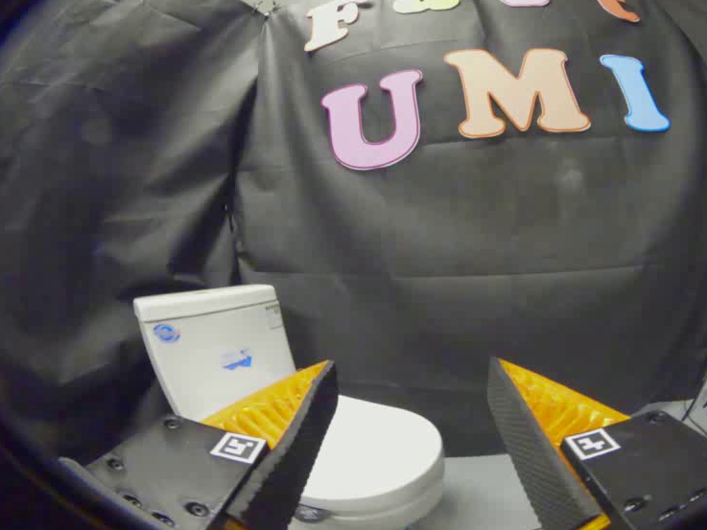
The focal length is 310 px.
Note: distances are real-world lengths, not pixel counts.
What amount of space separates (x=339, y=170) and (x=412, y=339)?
56.0 centimetres

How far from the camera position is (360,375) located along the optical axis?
2.831ft

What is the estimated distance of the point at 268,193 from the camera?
953 mm

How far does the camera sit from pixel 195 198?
2.800 ft

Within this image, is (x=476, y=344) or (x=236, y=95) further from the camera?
(x=236, y=95)

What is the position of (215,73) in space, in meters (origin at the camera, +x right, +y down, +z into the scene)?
(-0.550, -0.755, 0.848)

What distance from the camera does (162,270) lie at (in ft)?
2.46

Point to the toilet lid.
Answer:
[378, 453]

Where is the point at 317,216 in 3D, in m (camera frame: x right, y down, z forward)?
(-0.107, -0.157, 0.885)

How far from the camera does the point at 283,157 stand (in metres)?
0.93

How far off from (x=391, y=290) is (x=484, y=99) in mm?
604

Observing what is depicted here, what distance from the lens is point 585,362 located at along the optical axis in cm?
59.3

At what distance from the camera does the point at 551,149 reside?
1.909ft

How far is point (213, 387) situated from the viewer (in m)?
0.57

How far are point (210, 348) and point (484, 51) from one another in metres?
1.04

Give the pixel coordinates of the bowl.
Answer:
(383, 517)

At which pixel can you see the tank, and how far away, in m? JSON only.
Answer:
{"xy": [215, 349], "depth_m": 0.597}

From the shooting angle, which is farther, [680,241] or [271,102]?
[271,102]

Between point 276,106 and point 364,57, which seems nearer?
point 364,57

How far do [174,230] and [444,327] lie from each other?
0.79 meters
